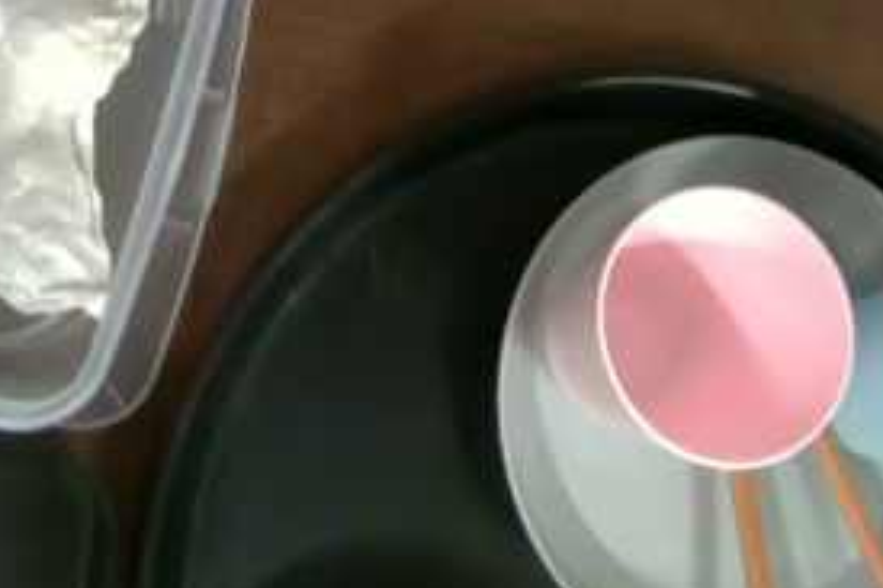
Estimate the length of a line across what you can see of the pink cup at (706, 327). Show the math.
Physical size ≈ 7.6 cm
Opposite edges: (617, 239), (815, 436)
Size in the image = √((815 - 617)² + (436 - 239)²) = 279 px
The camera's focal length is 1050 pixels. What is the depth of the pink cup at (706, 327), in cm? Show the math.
Depth = focal length · physical size / size in the image = 1050 · 7.6 / 279 = 28.6 cm
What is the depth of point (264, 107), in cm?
36.9
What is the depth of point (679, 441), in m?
0.286
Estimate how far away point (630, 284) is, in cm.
29.9
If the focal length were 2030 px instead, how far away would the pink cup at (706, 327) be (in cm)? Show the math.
Depth = focal length · physical size / size in the image = 2030 · 7.6 / 279 = 55.3 cm
